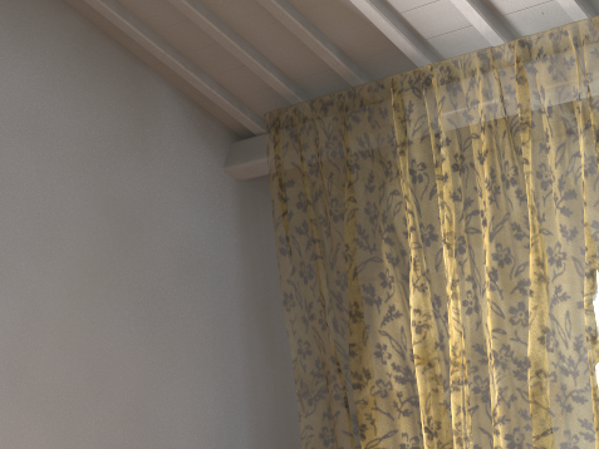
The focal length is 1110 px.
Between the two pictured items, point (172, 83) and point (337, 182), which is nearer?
point (172, 83)

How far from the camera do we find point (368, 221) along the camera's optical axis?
16141 millimetres

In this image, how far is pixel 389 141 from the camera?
15.6m

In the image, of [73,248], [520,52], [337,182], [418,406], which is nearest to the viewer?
[73,248]

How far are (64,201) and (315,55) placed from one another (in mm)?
1453

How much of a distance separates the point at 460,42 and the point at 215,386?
7.60ft

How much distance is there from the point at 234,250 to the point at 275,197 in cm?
1050

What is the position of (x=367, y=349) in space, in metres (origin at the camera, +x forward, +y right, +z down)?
(24.44, 1.50, 2.76)

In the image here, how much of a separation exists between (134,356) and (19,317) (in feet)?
2.30

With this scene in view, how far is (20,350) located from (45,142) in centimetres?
104

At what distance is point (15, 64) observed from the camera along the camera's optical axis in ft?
18.2

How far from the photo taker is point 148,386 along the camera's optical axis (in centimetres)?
583

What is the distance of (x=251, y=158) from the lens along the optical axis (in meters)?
6.29

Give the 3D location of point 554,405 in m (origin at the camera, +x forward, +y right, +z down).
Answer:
(13.52, 3.15, 2.24)

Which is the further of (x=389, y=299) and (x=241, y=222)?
(x=389, y=299)

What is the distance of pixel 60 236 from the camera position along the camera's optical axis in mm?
5575

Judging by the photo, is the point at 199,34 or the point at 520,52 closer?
the point at 199,34

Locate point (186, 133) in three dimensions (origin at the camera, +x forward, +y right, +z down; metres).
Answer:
(6.28, -0.63, -0.50)

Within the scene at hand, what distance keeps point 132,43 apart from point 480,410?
978cm

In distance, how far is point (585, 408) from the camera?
13.3 metres

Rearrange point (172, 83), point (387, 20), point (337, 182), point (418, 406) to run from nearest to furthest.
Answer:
point (387, 20) → point (172, 83) → point (418, 406) → point (337, 182)

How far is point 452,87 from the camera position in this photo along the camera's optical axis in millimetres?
14807

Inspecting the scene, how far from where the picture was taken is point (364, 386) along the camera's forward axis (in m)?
24.2
